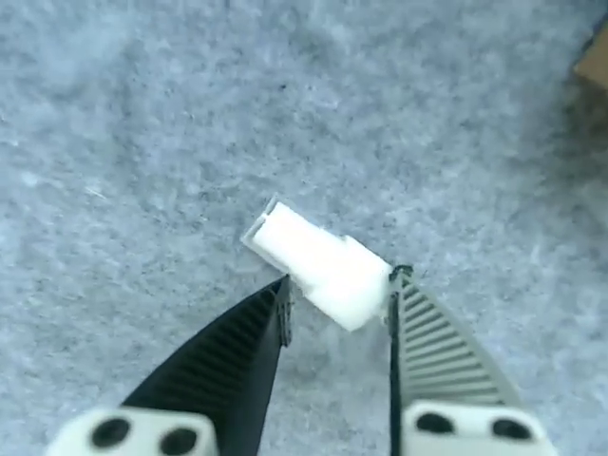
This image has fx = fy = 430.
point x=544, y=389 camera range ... 0.149 m
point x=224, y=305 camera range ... 0.145 m
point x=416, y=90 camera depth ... 0.103 m
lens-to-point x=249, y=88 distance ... 0.107 m
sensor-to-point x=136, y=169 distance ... 0.122 m
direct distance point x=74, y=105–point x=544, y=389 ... 0.173 m
